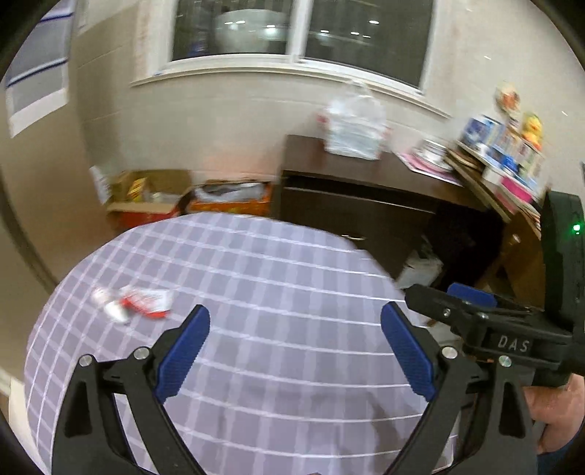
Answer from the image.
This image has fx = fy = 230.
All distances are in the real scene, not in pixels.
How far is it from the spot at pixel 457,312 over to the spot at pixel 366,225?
27.4 in
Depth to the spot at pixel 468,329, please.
3.1 in
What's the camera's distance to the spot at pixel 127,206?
36.2 in
